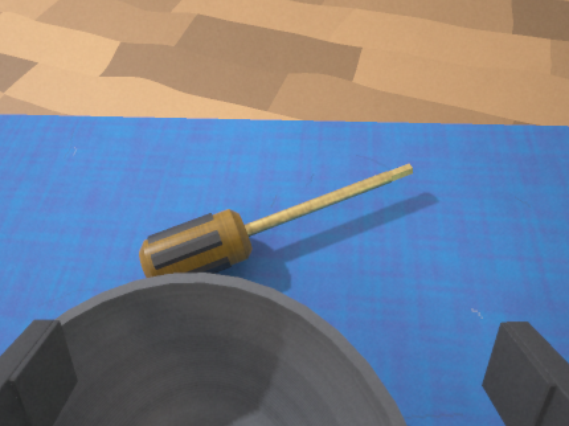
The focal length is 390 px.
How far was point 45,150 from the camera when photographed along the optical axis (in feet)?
0.648

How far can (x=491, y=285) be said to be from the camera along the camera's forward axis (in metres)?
0.150

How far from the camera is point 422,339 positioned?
0.461 feet

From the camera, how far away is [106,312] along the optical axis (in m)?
0.111

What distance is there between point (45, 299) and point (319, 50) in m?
0.190

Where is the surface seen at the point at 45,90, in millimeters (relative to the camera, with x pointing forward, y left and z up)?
(224, 142, 73)

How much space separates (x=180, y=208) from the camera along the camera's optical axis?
0.174 m

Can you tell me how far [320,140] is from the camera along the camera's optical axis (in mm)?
190

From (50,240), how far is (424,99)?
0.192 metres

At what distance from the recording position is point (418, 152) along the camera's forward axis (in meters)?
0.183

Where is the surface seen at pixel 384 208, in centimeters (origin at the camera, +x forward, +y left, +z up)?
(16.9, -4.2, 0.2)

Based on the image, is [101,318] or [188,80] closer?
[101,318]

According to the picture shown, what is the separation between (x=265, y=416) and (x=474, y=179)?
0.129 m

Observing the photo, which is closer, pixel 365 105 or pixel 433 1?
pixel 365 105

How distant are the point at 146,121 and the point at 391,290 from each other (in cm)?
14.9

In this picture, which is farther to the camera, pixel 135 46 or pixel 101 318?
pixel 135 46

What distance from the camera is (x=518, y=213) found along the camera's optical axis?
0.164m
